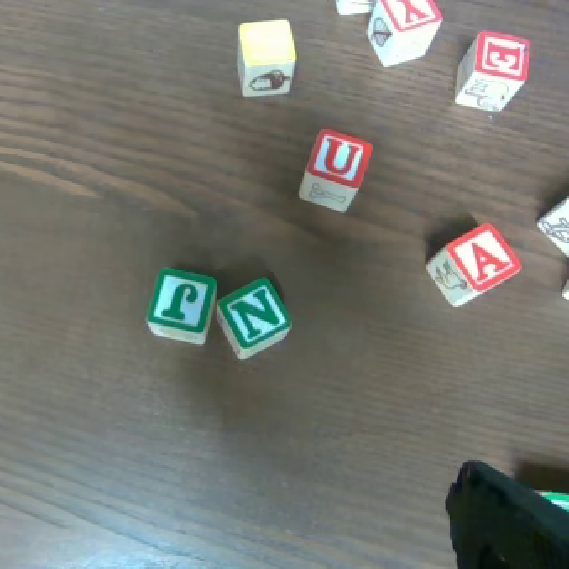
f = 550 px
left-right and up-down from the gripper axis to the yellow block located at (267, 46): right: 0.033 m, then up: 0.066 m
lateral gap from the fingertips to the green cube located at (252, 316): right: 0.022 m
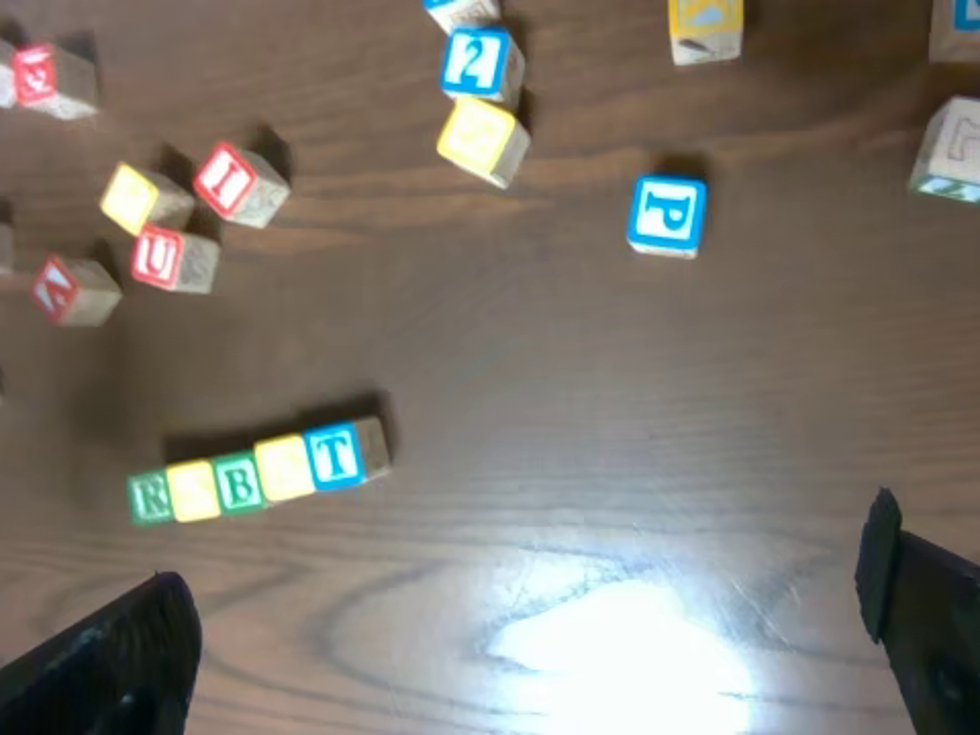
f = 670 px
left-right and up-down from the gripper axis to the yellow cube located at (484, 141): left: 0.015 m, then up: 0.037 m
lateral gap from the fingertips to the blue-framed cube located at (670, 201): right: 0.067 m
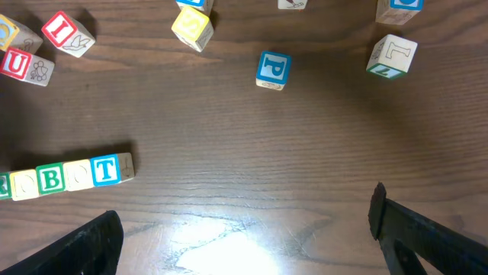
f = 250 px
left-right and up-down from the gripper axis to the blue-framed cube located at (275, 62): right: 0.033 m, then up: 0.036 m
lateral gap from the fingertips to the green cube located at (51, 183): left: 0.200 m
